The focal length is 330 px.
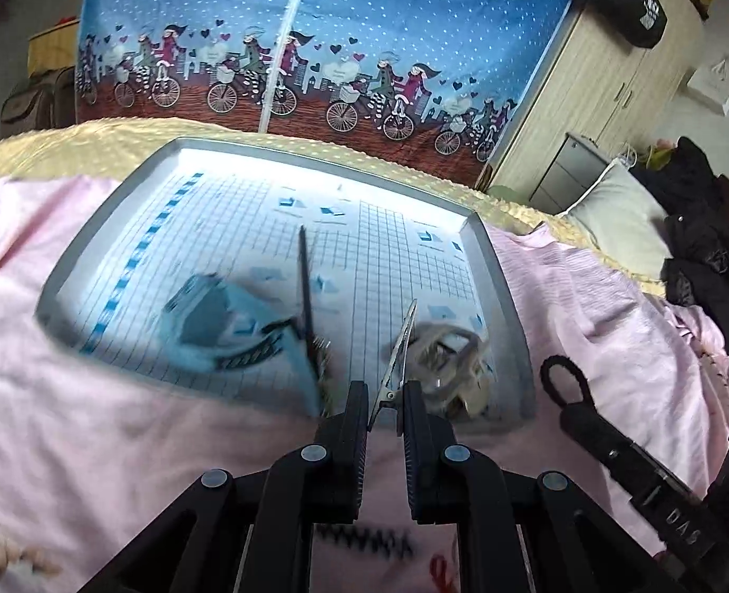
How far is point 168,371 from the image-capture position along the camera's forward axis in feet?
0.552

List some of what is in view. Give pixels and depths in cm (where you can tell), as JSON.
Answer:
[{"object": "blue curtain", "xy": [327, 30]}, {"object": "black beaded bracelet", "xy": [364, 537]}, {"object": "pink bedspread", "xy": [90, 452]}, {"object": "thin dark stick", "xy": [303, 284], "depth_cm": 24.3}, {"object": "grey tray", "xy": [509, 315], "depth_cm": 25.7}, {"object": "blue watch", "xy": [221, 321], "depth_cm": 16.7}]

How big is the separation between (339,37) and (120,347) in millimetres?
873

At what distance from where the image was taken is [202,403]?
0.163m

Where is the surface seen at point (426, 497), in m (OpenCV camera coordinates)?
(0.014, 0.047, 0.065)

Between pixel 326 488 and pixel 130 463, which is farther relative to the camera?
pixel 130 463

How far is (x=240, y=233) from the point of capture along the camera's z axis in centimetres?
25.6

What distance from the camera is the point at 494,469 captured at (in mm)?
67

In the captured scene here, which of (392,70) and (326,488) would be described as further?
(392,70)

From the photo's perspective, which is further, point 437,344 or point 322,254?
point 322,254

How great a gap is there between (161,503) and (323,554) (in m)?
0.090

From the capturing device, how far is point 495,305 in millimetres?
277

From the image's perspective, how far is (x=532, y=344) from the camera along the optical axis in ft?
0.893

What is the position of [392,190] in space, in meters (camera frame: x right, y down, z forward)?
(0.029, -0.114, 0.335)

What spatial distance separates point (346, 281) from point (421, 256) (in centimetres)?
8.8

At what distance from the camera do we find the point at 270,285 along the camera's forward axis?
0.233 meters

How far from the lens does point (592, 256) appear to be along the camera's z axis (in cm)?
45.6

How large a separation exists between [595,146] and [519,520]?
1349 millimetres
